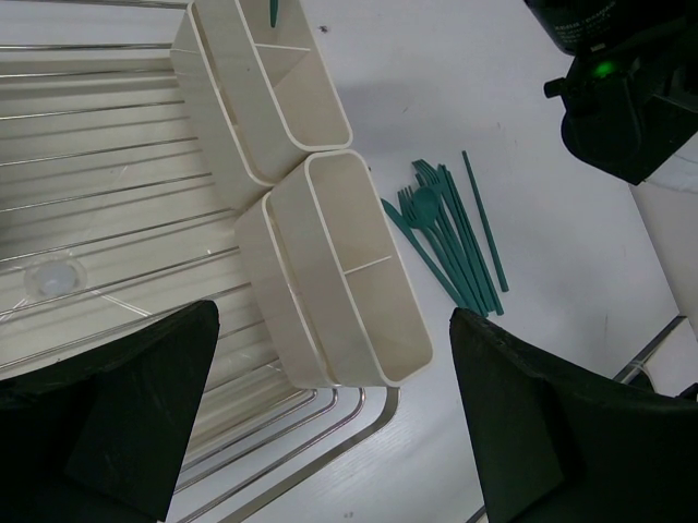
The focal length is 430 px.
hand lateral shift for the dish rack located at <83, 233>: Left 18.8 centimeters.
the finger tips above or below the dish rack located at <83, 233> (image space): Below.
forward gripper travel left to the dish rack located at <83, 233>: 13.0 centimeters.
